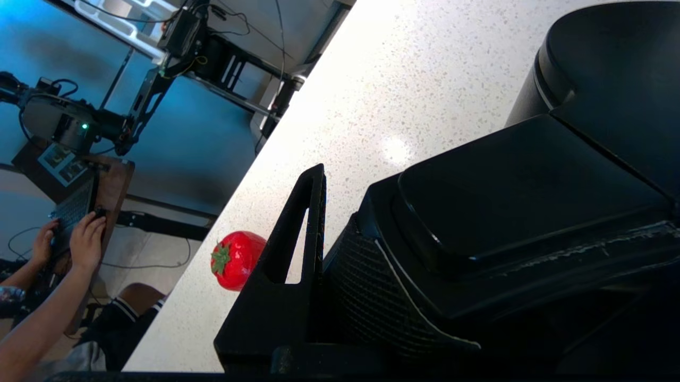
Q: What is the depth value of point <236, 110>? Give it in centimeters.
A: 174.1 cm
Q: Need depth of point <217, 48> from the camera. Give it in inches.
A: 44.1 in
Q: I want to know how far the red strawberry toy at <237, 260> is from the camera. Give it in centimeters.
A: 42.1 cm
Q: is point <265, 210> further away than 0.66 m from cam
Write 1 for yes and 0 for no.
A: 0
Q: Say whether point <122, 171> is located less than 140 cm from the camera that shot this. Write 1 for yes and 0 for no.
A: 1
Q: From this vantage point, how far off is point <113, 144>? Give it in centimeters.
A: 109.3 cm
